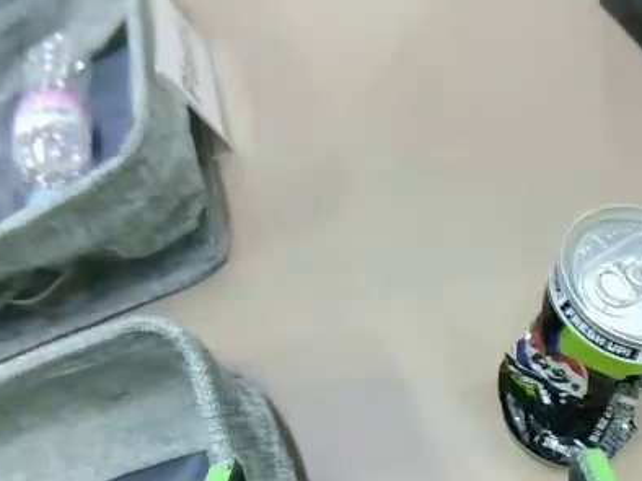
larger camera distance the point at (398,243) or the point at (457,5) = the point at (457,5)
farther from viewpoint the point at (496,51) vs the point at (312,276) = the point at (496,51)
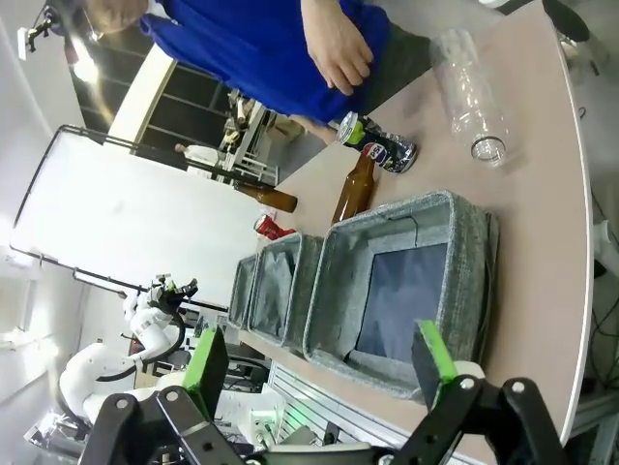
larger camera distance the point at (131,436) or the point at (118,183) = the point at (118,183)
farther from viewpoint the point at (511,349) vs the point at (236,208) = the point at (236,208)
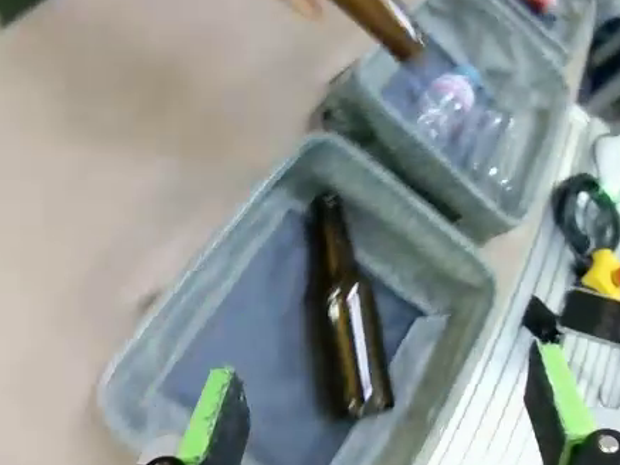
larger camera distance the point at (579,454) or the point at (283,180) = the point at (283,180)
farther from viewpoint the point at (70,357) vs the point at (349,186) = the point at (349,186)
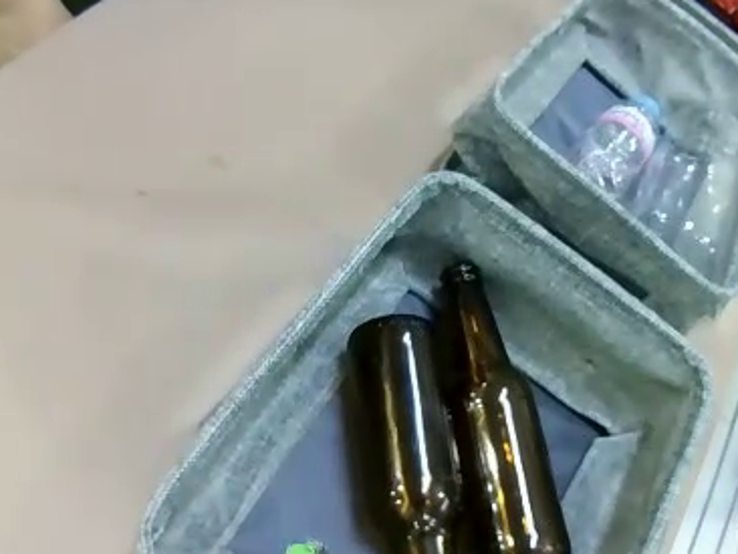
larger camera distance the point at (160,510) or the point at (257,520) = the point at (257,520)
